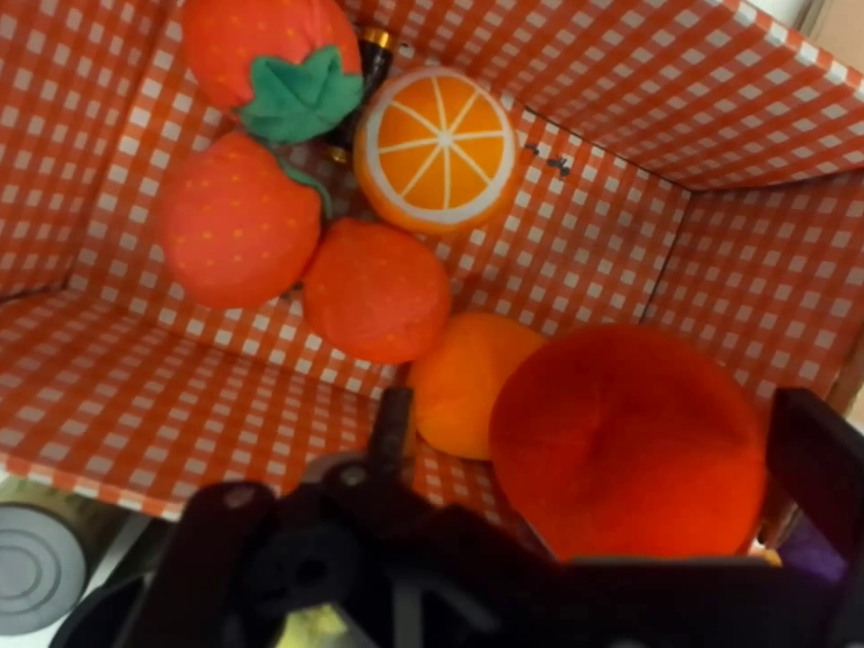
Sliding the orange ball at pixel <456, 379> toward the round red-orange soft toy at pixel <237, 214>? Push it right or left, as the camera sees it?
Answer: left
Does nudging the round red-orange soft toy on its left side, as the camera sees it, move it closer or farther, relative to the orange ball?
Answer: closer
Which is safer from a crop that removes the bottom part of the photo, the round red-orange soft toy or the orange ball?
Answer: the round red-orange soft toy
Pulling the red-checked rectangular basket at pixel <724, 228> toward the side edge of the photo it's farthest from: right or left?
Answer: left
